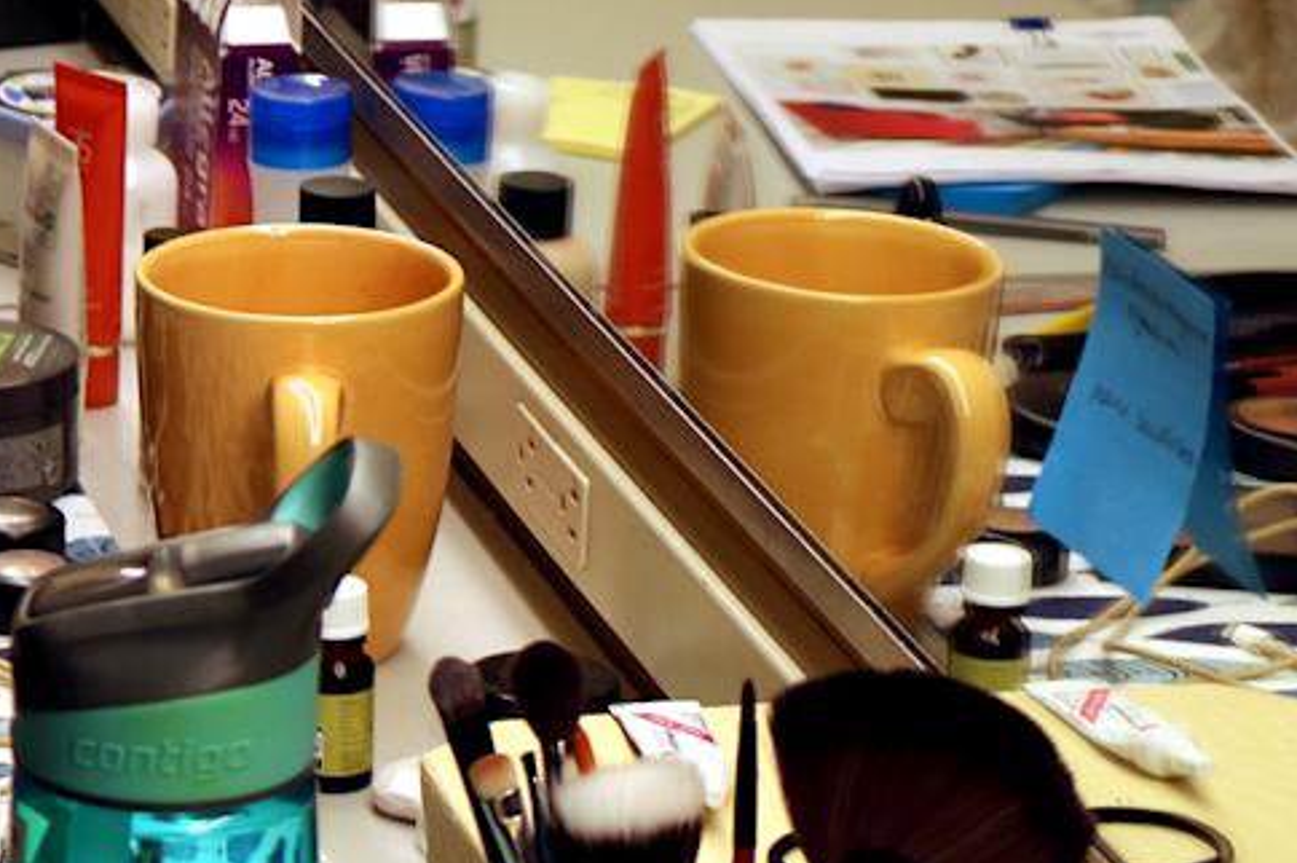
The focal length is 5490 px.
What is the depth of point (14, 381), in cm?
176.6
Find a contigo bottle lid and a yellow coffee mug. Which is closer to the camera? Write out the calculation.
Contigo bottle lid: at (205, 596), depth ≈ 134.6 cm
Yellow coffee mug: at (298, 381), depth ≈ 162.8 cm
Comparison: 134.6 < 162.8
Closer to the camera: contigo bottle lid
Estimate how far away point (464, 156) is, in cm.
187.3
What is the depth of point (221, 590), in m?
1.35
